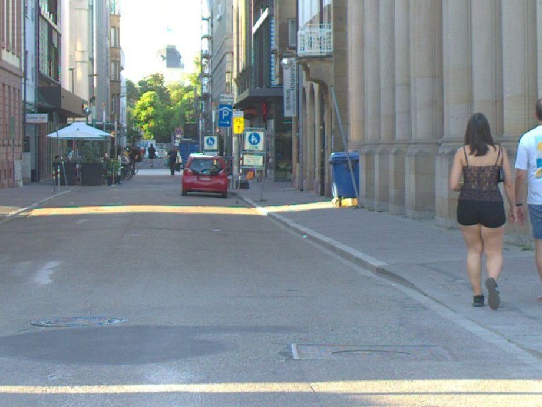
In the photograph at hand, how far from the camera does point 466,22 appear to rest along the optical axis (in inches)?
1361

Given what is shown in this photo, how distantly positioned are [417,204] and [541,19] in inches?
556

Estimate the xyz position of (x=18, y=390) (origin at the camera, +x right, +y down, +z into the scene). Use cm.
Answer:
(-149, 110, 1192)

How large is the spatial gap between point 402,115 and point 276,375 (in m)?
33.1

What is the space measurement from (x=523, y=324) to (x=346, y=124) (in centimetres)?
4585

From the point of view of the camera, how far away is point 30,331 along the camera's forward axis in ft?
51.6

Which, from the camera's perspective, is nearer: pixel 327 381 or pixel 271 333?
pixel 327 381

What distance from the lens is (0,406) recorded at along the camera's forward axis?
36.7 feet

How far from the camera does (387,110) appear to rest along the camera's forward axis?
160 ft

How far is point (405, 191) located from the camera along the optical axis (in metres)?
45.4

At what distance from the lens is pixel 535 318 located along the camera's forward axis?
666 inches

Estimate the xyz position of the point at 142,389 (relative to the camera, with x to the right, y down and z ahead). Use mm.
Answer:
(-763, 1094, 12011)

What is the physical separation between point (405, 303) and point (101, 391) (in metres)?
7.01

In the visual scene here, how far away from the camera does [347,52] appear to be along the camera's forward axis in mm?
59755

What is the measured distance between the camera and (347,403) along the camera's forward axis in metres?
11.4

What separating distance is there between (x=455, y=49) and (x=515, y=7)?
24.3 ft

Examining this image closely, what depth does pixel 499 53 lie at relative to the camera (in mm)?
31460

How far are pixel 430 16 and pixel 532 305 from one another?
22.0m

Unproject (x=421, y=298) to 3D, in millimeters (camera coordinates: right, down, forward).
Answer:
(1433, 892, 19268)
